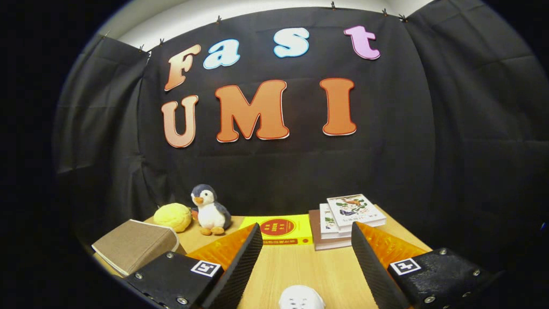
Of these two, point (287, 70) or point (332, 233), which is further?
point (287, 70)

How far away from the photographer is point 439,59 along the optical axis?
1.547 ft

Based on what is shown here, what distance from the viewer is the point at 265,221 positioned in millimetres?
629

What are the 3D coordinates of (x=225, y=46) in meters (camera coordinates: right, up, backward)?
(-0.327, 0.721, -0.834)

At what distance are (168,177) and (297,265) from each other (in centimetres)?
103.3

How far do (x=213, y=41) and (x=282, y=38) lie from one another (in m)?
0.456

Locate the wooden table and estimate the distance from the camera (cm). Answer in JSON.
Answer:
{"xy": [300, 270], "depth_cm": 36.9}

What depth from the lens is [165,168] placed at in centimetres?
103.6

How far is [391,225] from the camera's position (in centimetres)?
47.5

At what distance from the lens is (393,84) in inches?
26.96

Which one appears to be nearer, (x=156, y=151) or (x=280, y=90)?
(x=280, y=90)

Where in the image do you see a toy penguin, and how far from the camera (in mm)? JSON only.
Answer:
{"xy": [208, 211], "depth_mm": 625}

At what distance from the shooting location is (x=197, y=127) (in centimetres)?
90.8

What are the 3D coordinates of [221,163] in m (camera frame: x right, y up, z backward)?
(-0.281, -0.051, -0.899)

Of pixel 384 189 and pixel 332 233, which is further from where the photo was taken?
pixel 384 189

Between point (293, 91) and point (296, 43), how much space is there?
12.96 inches

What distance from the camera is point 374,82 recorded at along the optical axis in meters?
0.709

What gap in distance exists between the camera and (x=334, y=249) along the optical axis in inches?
17.26

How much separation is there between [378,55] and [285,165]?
0.843 m

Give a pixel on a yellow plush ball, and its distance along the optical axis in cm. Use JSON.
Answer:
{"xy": [173, 217], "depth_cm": 58.9}

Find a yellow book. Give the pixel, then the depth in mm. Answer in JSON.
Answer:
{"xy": [282, 229], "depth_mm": 559}

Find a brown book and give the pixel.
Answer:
[133,246]
